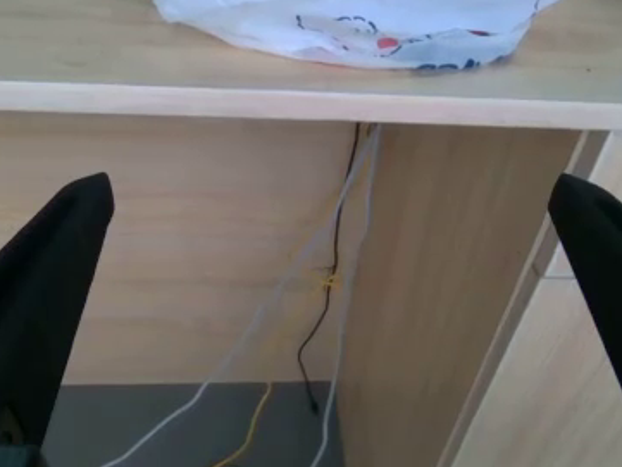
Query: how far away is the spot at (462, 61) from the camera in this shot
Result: 0.379 metres.
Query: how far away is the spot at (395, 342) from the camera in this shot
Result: 0.799 metres.
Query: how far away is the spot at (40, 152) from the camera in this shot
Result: 0.857 metres.
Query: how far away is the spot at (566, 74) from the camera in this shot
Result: 0.392 metres.
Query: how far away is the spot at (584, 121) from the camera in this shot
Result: 0.369 metres.
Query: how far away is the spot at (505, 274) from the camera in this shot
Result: 0.493 metres.
